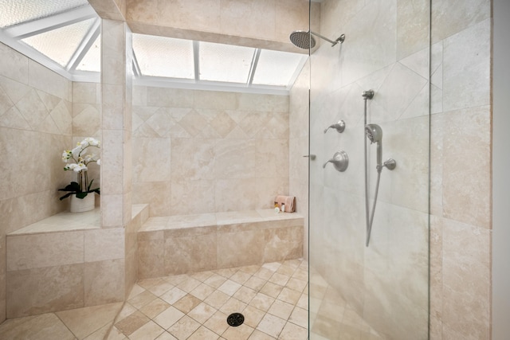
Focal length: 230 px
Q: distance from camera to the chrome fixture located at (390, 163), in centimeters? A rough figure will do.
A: 110 centimeters.
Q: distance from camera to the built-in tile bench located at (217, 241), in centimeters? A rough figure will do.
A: 204 centimeters.
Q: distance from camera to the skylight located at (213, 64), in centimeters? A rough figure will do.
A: 223 centimeters.
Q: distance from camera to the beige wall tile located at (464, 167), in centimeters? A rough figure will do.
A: 94 centimeters.
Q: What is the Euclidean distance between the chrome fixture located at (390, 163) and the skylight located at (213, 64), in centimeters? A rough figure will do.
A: 184 centimeters.
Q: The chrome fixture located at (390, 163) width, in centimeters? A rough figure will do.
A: 15 centimeters.
